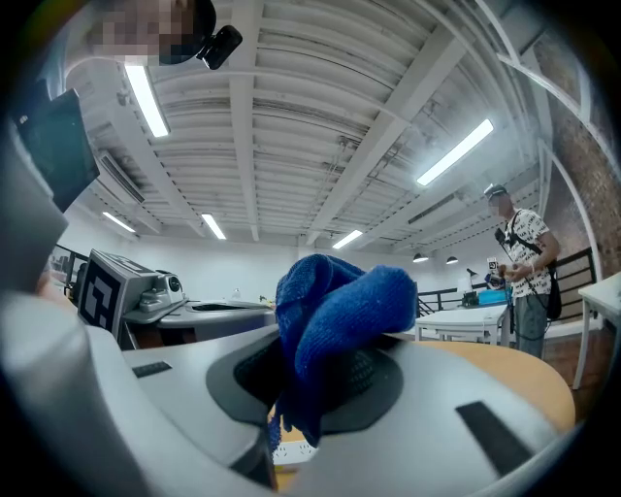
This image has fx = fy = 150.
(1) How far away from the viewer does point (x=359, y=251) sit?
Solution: Depth: 4.3 m.
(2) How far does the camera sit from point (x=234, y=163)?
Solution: Close to 1.9 m.
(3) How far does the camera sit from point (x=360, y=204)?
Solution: Estimated at 2.9 m.
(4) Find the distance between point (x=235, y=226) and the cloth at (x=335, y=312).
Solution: About 4.2 m.
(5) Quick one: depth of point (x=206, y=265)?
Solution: Close to 3.2 m.
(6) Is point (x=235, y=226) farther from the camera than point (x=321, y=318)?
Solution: Yep
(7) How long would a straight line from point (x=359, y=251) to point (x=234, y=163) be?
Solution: Just about 3.9 m.
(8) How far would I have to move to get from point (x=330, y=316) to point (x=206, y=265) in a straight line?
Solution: roughly 4.1 m
